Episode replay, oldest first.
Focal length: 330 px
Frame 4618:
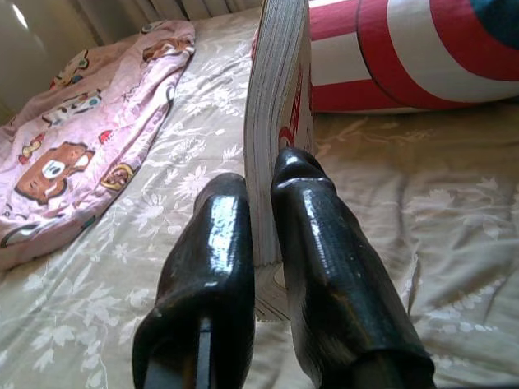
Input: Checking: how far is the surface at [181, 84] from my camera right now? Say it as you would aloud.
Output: One hundred one centimetres.
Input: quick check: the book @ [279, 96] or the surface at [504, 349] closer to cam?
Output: The book @ [279, 96].
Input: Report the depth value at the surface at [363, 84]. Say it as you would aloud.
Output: Fifty-six centimetres.
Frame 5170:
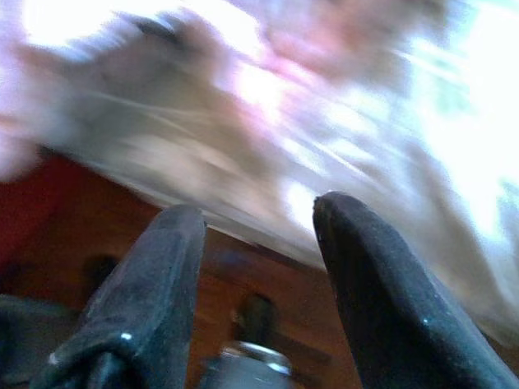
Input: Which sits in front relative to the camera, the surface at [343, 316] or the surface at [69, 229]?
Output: The surface at [343, 316].
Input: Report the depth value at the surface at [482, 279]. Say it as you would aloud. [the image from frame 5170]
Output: Twenty-nine centimetres.
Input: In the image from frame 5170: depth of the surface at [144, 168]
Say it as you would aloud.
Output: Thirty centimetres.
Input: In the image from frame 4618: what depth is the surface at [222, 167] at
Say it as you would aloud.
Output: Sixty-nine centimetres.
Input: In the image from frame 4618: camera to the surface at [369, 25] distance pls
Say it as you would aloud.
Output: Fifty-two centimetres.
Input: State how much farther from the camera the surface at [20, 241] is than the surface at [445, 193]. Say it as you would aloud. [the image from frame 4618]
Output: Fourteen centimetres.
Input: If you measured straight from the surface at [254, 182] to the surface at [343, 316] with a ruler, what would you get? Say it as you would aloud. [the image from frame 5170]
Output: Twenty-one centimetres.
